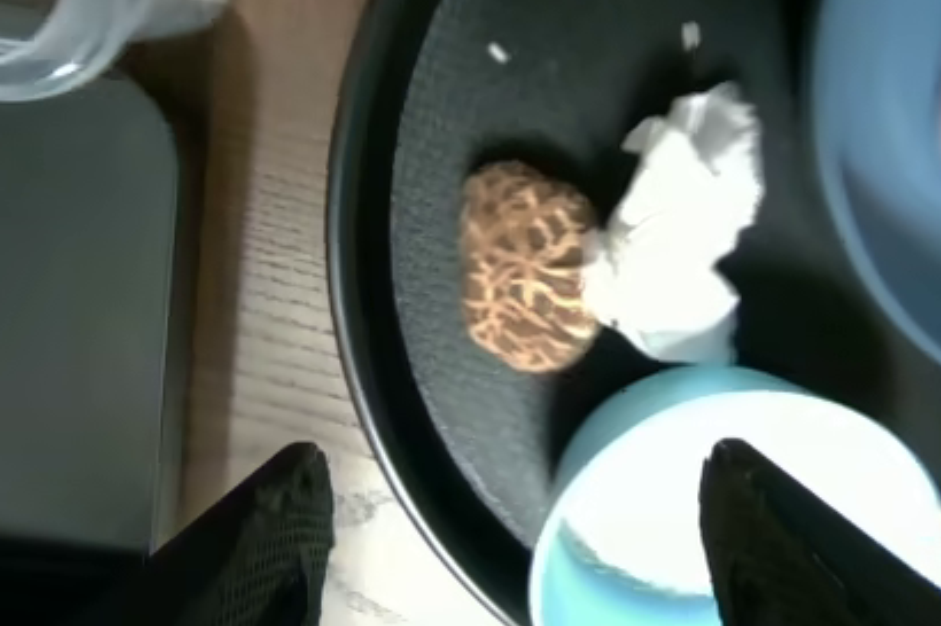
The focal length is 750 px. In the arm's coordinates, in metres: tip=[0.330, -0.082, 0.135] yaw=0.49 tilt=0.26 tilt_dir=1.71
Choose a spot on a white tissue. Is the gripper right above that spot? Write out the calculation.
White tissue: pixel (657, 292)
Spot straight below the gripper: (476, 253)
Error right in the image ≈ 0.047 m
Error up in the image ≈ -0.008 m
Image right, in the arm's axes = (cos(yaw), sin(yaw)) = (cos(0.49), sin(0.49)) = (0.882, 0.471)
Image up, in the arm's axes = (-sin(yaw), cos(yaw)) = (-0.471, 0.882)
Move = error right * image right + error up * image up = 0.047 * (0.882, 0.471) + (-0.008) * (-0.471, 0.882) = (0.045, 0.015) m
Goal = tip + move = (0.330, -0.082) + (0.045, 0.015) = (0.375, -0.067) m
Distance to move = sqrt(0.045^2 + 0.015^2) = 0.047 m
Lined up (within 0.02 m)? 0.047 >= 0.02, so no
